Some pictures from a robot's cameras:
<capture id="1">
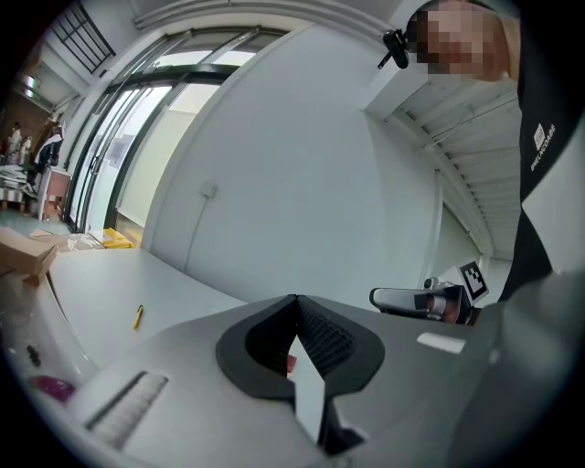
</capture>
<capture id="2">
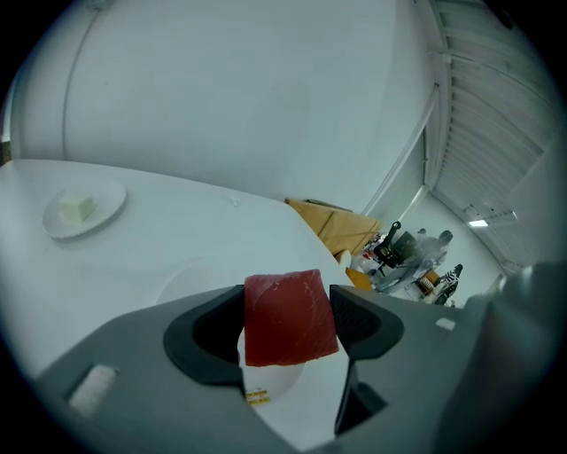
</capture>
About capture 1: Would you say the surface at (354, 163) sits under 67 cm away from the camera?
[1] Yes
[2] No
[2] No
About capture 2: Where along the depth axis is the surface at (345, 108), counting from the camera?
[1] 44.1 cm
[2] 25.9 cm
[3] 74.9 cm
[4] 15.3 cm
[1] 44.1 cm
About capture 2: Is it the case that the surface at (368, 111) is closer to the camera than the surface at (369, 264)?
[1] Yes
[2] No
[1] Yes
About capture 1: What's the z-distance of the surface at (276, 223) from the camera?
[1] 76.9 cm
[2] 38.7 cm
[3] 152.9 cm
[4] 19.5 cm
[1] 76.9 cm
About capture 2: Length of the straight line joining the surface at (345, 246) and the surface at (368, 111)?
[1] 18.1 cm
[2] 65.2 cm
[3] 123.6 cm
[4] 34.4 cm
[3] 123.6 cm
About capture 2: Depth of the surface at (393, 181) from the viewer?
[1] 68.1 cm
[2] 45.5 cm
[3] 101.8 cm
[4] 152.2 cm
[4] 152.2 cm
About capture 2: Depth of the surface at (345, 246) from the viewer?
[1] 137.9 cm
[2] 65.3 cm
[1] 137.9 cm
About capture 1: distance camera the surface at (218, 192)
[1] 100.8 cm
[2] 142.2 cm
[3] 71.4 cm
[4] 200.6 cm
[3] 71.4 cm
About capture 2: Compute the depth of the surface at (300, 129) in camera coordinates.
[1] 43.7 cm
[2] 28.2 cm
[1] 43.7 cm
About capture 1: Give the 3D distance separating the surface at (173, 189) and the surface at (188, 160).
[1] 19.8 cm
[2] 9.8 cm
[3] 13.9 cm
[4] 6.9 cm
[1] 19.8 cm
